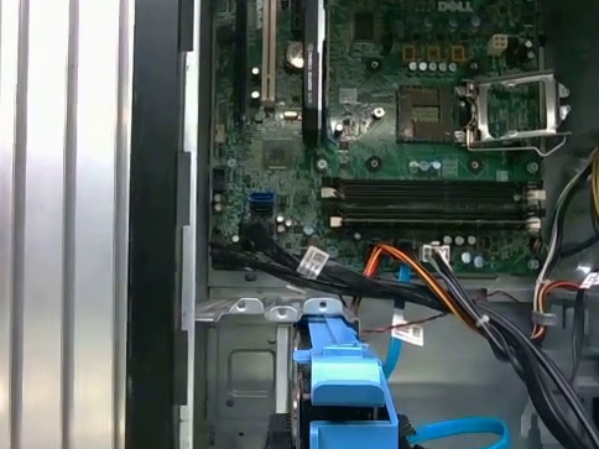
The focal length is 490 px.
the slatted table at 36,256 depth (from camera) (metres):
0.381
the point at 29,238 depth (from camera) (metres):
0.383
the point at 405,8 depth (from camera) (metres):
0.376
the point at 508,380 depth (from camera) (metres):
0.369
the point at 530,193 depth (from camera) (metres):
0.347
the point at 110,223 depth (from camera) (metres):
0.383
